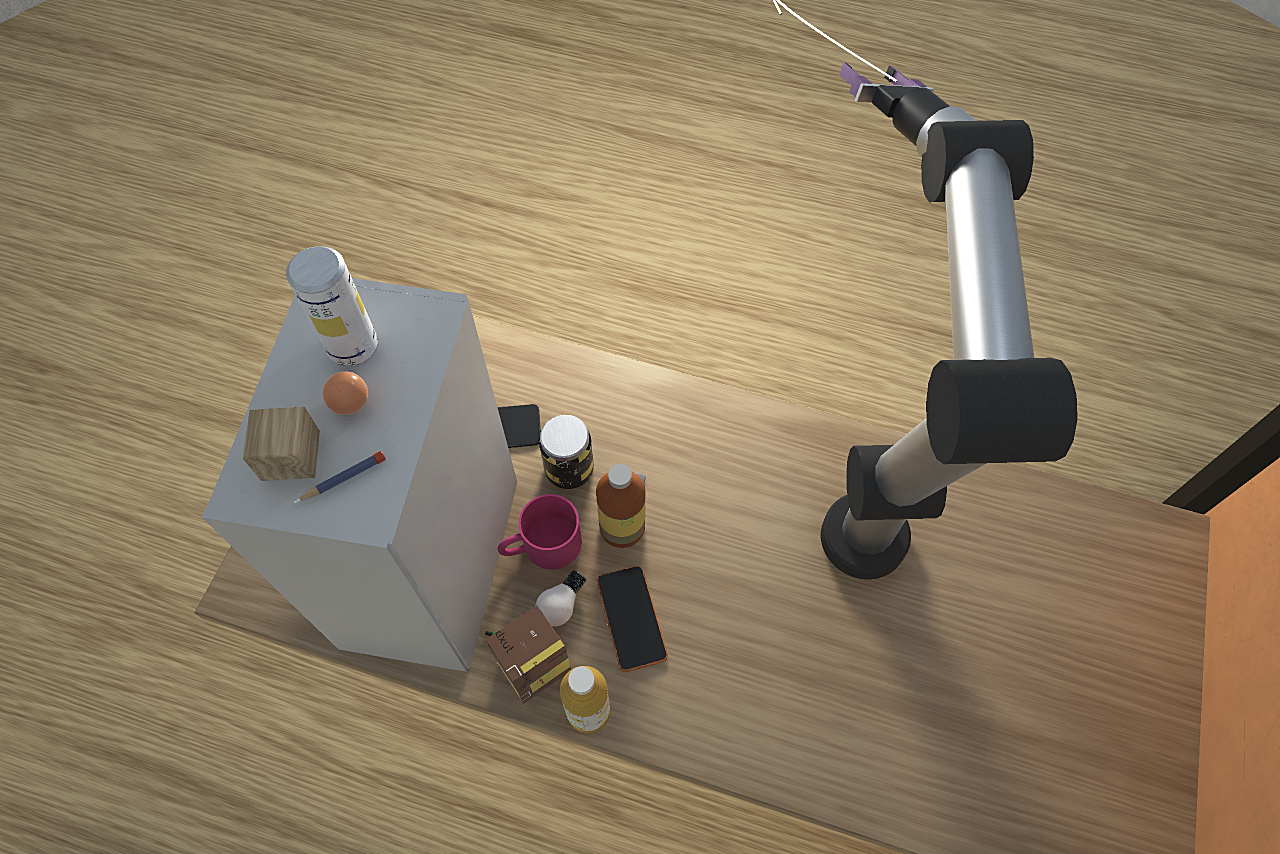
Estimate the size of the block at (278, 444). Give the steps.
Actual size ≈ 6.3 cm
Opposite edges: (245, 444), (317, 444)
Apparent size = 317 − 245 = 72 px
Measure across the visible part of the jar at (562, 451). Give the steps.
Actual size ≈ 7.0 cm
Opposite edges: (541, 454), (591, 449)
Apparent size = √((591 − 541)² + (454 − 449)²) = 50 px
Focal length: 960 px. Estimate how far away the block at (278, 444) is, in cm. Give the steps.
Distance from the camera = focal length × actual size / apparent size = 960 × 6.3 / 72 = 84.0 cm
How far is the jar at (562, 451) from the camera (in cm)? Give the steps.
Distance from the camera = focal length × actual size / apparent size = 960 × 7.0 / 50 = 134.4 cm
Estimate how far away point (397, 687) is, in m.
2.067
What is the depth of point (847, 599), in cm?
135.3
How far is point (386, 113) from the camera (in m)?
2.859
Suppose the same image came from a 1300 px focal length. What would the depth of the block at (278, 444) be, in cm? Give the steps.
Distance from the camera = focal length × actual size / apparent size = 1300 × 6.3 / 72 = 113.8 cm
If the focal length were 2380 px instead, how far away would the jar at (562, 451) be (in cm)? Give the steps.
Distance from the camera = focal length × actual size / apparent size = 2380 × 7.0 / 50 = 333.2 cm
